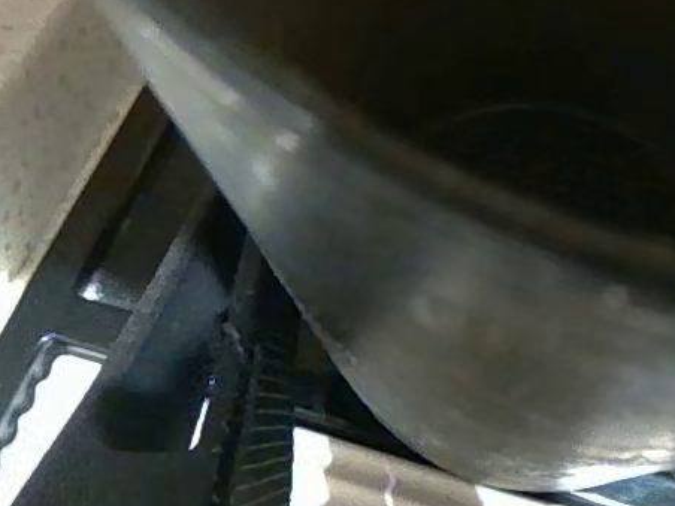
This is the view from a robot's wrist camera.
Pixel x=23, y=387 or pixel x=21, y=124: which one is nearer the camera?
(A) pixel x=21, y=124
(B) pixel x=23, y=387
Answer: B
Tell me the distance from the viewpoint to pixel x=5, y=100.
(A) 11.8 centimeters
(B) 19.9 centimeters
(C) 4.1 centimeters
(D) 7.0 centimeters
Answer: B
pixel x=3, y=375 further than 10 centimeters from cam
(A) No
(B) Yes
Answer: B
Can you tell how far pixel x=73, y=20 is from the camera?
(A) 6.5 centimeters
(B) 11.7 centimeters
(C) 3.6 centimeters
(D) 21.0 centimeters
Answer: D
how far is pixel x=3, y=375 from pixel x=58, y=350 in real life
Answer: 0.8 centimeters
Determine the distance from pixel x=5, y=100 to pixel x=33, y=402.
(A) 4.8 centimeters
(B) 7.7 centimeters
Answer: B
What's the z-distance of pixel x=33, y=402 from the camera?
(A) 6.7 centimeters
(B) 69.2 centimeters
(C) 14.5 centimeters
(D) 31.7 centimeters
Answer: C
